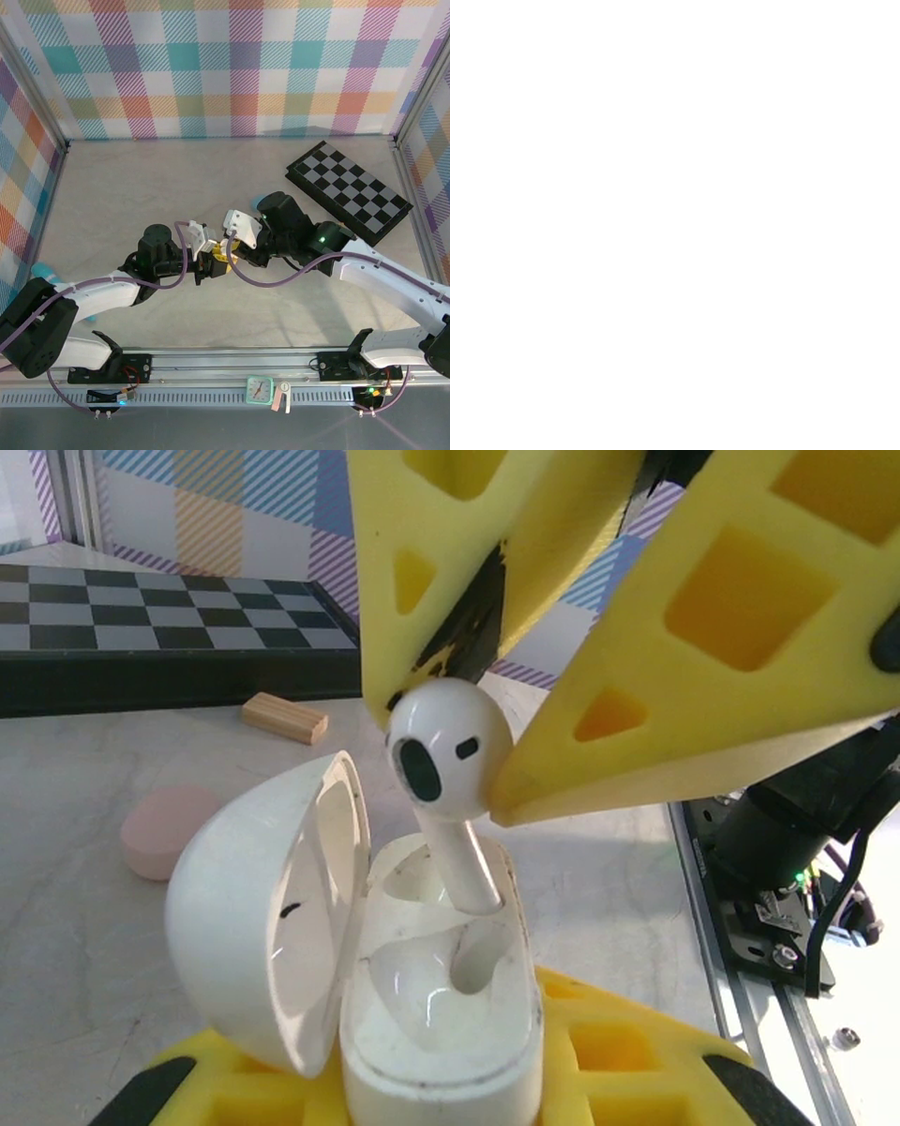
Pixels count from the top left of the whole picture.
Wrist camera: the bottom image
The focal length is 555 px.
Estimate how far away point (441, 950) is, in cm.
6.2
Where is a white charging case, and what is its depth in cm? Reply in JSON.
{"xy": [423, 1015], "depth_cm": 5.4}
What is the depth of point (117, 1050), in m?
0.23
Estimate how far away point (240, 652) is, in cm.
43.4
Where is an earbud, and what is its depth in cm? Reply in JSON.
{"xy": [439, 751], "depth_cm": 5.3}
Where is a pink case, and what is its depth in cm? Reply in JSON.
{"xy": [162, 832], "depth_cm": 29.3}
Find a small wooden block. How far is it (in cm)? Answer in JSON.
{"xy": [285, 716], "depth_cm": 42.5}
